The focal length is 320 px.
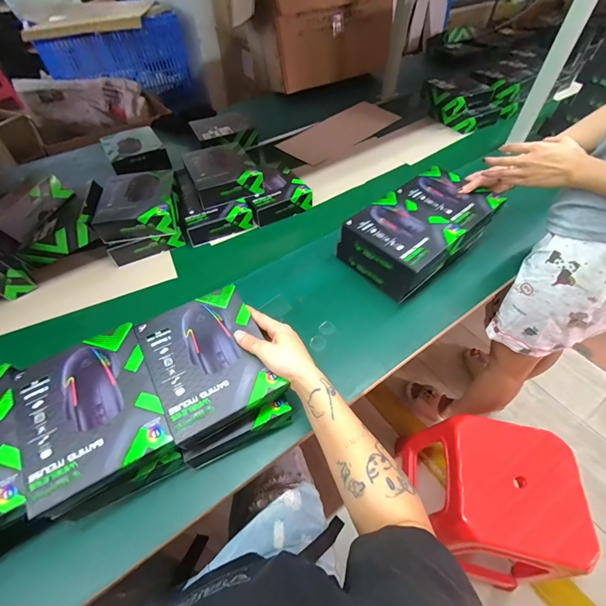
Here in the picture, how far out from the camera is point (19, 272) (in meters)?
0.637

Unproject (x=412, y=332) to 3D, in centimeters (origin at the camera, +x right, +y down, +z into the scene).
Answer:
(20.4, 5.5, 58.7)

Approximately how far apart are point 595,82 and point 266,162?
3.103ft

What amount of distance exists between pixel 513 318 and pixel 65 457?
82.3 cm

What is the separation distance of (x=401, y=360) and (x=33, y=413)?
531mm

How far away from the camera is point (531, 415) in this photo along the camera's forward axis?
1.200 meters

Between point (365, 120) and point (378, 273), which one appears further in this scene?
point (365, 120)

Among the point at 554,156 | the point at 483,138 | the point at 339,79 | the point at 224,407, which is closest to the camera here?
the point at 224,407

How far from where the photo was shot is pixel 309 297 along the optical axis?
651 millimetres

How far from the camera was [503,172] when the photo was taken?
0.597 meters

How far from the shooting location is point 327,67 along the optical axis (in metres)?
1.218

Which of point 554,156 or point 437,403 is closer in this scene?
point 554,156

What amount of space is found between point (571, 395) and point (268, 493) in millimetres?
1284

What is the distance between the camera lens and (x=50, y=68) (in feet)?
4.766

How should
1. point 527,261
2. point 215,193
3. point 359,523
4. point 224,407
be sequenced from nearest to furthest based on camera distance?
1. point 359,523
2. point 224,407
3. point 527,261
4. point 215,193

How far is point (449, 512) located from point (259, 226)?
2.606ft

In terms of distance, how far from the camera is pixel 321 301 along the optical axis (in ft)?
2.113

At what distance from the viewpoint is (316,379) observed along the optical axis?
1.348 feet

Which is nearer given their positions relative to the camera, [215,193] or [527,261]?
[527,261]

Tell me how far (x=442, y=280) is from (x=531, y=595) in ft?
3.160

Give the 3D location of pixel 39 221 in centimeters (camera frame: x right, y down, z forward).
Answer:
(-58.6, -18.0, 70.0)

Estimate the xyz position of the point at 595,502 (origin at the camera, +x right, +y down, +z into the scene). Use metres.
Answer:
(0.967, 0.659, 1.042)

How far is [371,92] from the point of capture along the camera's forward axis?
1296mm
